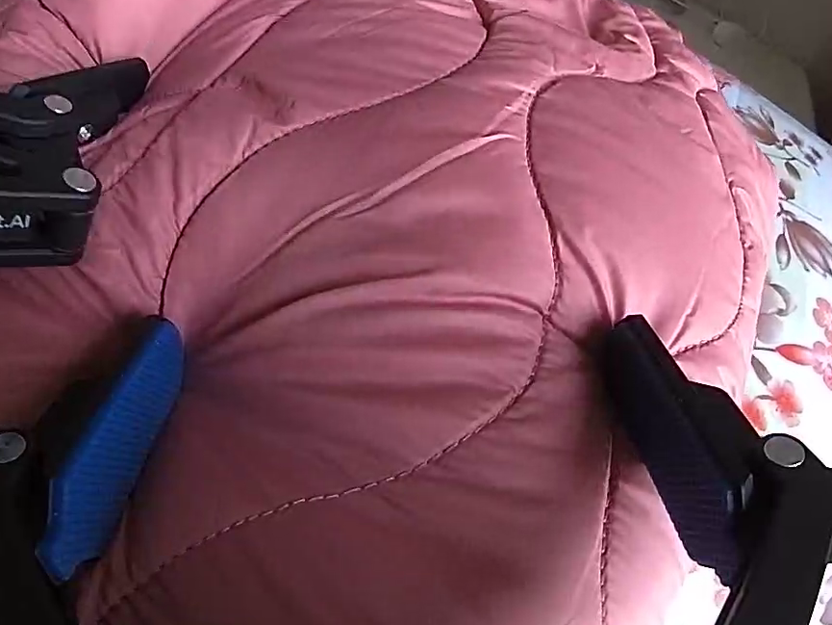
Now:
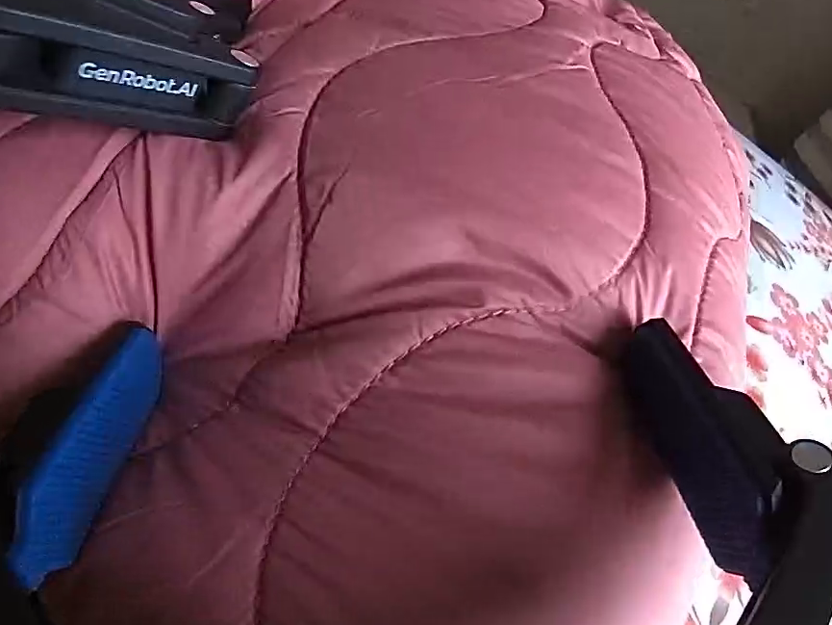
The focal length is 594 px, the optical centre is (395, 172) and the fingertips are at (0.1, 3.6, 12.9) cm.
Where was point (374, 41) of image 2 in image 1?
[244, 133]
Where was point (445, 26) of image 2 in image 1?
[331, 95]
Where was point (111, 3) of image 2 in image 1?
out of view
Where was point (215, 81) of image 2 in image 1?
[46, 211]
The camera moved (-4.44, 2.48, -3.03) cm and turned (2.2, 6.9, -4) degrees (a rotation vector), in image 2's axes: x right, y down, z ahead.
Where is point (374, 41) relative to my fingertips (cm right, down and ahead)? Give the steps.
In image 1: (244, 133)
Lens distortion: small
Corrected for the turn = (244, 133) rotated by (-2.2, -6.9, 4) degrees = (168, 141)
Disparity in x = 168 - 374 = -206 px
Pixels from centre = 168 - 395 = -227 px
Depth = (focal length * move right - pixels from centre * move ahead) / disparity = (594 * (-4.44) - (-227) * (-3.03)) / (-206) = (-2637.36 - 687.81) / (-206) = -3325.17 / (-206) = 16.1 cm
Right of the camera = (x - centre x) * depth / focal length = (374 - 395) * 16.1 / 594 = -0.6 cm
Down from the camera = (y - centre y) * depth / focal length = (41 - 172) * 16.1 / 594 = -3.6 cm
From the fingertips = (right, down, depth) - fingertips = (-0.6, -3.6, 16.1) - (0.1, 3.6, 12.9) = (-0.7, -7.2, 3.2) cm
Between the fingers? no
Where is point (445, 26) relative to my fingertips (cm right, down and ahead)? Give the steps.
In image 1: (331, 95)
Lens distortion: small
Corrected for the turn = (331, 95) rotated by (-2.2, -6.9, 4) degrees = (263, 110)
Disparity in x = 263 - 445 = -182 px
Pixels from centre = 263 - 395 = -132 px
Depth = (focal length * move right - pixels from centre * move ahead) / disparity = (594 * (-4.44) - (-132) * (-3.03)) / (-182) = (-2637.36 - 399.96) / (-182) = -3037.32 / (-182) = 16.7 cm
Right of the camera = (x - centre x) * depth / focal length = (445 - 395) * 16.7 / 594 = 1.4 cm
Down from the camera = (y - centre y) * depth / focal length = (26 - 172) * 16.7 / 594 = -4.1 cm
From the fingertips = (right, down, depth) - fingertips = (1.4, -4.1, 16.7) - (0.1, 3.6, 12.9) = (1.3, -7.7, 3.8) cm
Between the fingers? no
